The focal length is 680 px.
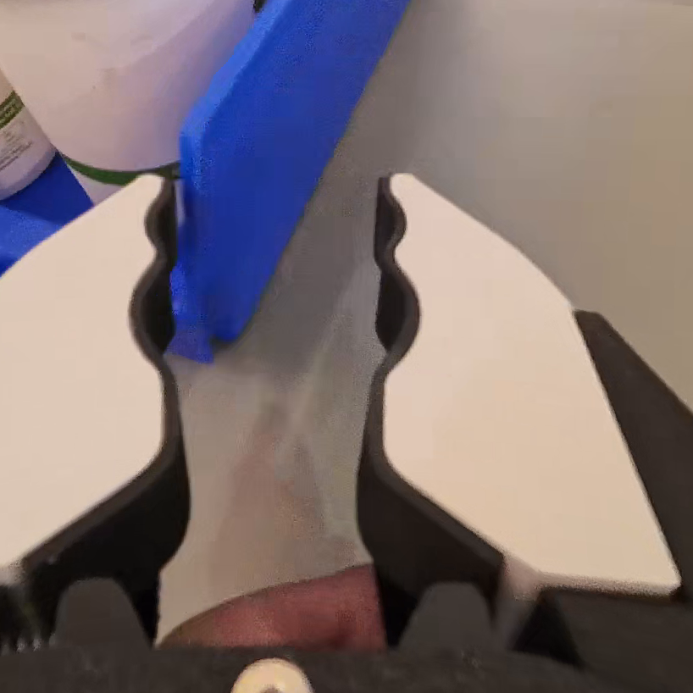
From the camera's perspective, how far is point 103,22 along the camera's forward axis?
0.137 m

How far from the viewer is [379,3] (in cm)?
22.1

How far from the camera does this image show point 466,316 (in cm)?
9.4

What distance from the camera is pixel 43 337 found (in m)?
0.085

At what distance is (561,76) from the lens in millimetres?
260

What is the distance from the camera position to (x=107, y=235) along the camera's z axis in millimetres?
101

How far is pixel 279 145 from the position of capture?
172mm
